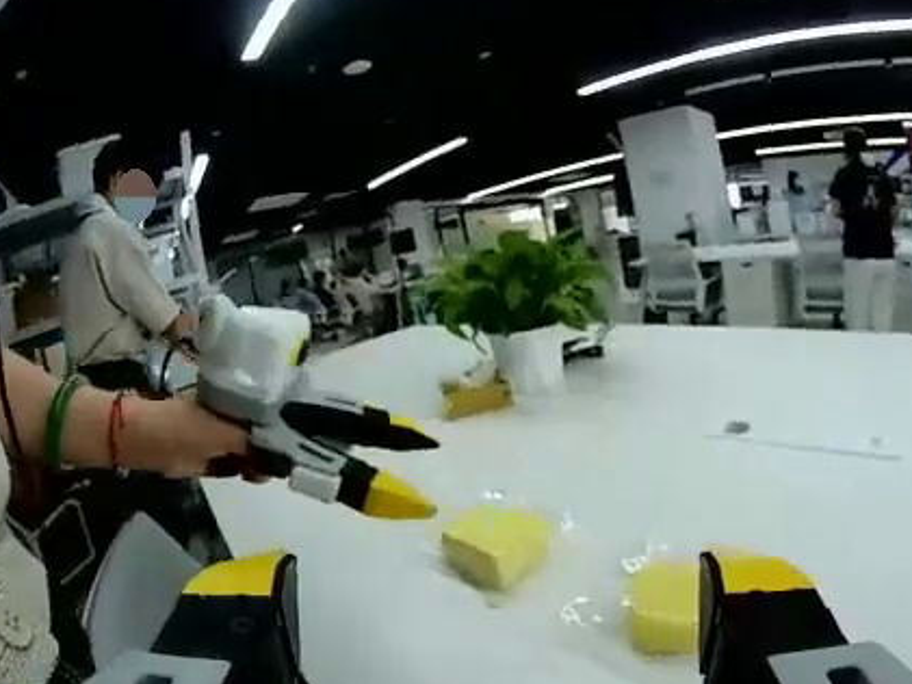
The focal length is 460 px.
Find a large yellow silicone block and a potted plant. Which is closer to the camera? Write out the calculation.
Large yellow silicone block: pixel (663, 587), depth ≈ 30.3 cm
Potted plant: pixel (516, 291), depth ≈ 81.1 cm
Compare the depths: 30.3 < 81.1
Closer: large yellow silicone block
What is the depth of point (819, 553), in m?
0.32
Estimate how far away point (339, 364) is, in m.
1.59
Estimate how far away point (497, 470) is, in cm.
63.2
